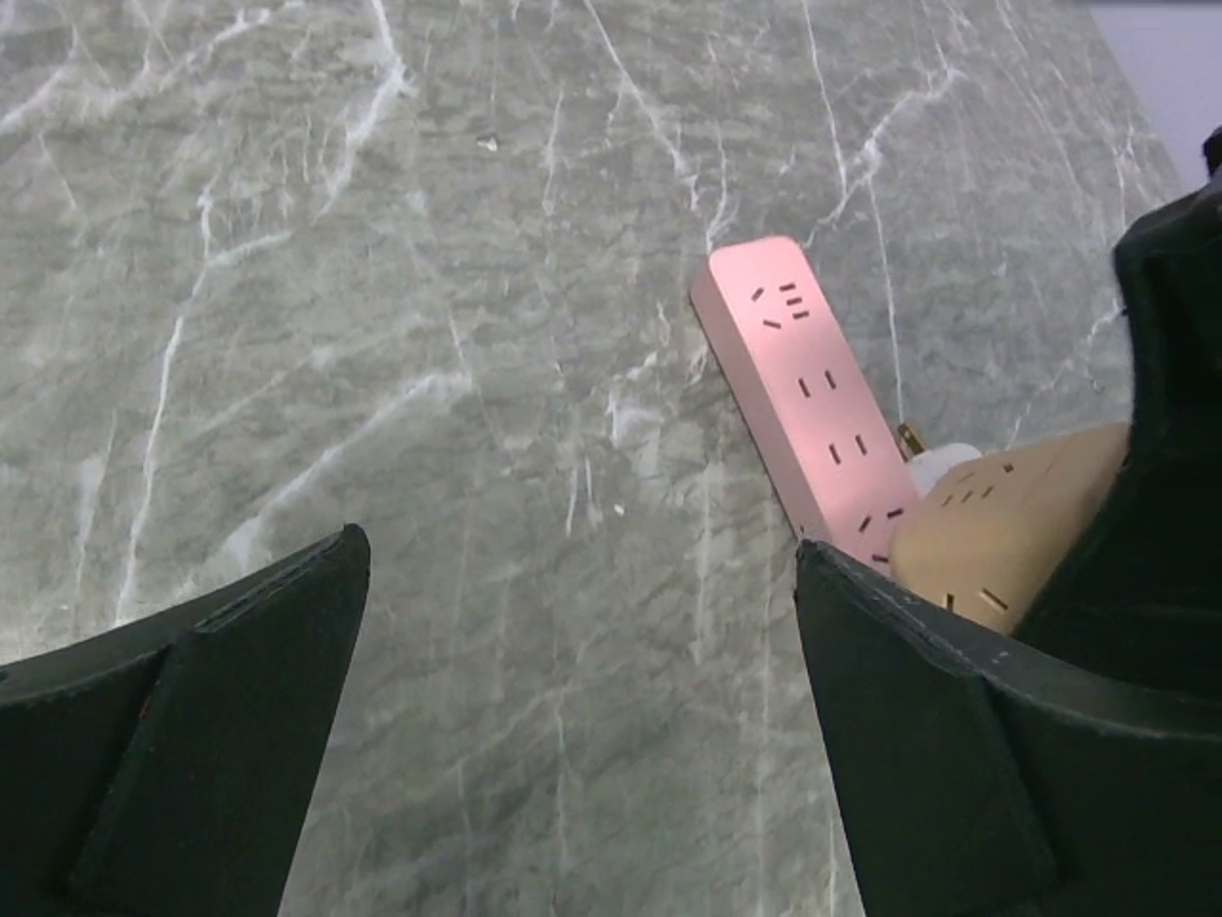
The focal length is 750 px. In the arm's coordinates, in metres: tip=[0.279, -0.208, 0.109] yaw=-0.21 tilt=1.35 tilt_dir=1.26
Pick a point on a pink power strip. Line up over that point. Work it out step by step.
Pink power strip: at (833, 463)
Spot straight below the gripper: (453, 641)
Error right in the image ≈ 0.128 m
Error up in the image ≈ 0.074 m
Image right, in the arm's axes = (cos(yaw), sin(yaw)) = (cos(-0.21), sin(-0.21)) = (0.978, -0.208)
Image up, in the arm's axes = (-sin(yaw), cos(yaw)) = (0.208, 0.978)
Move = error right · image right + error up · image up = 0.128 · (0.978, -0.208) + 0.074 · (0.208, 0.978) = (0.141, 0.046) m
Goal = tip + move = (0.279, -0.208) + (0.141, 0.046) = (0.420, -0.162) m
Length of the move = √(0.141² + 0.046²) = 0.148 m
Already lined up (within 0.02 m)? 0.148 ≥ 0.02, so no
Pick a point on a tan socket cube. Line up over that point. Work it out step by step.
Tan socket cube: at (978, 549)
Spot straight below the gripper: (453, 641)
Error right in the image ≈ 0.110 m
Error up in the image ≈ 0.016 m
Image right, in the arm's axes = (cos(yaw), sin(yaw)) = (cos(-0.21), sin(-0.21)) = (0.978, -0.208)
Image up, in the arm's axes = (-sin(yaw), cos(yaw)) = (0.208, 0.978)
Move = error right · image right + error up · image up = 0.110 · (0.978, -0.208) + 0.016 · (0.208, 0.978) = (0.111, -0.007) m
Goal = tip + move = (0.279, -0.208) + (0.111, -0.007) = (0.390, -0.215) m
Length of the move = √(0.111² + (-0.007)²) = 0.111 m
Already lined up (within 0.02 m)? 0.111 ≥ 0.02, so no
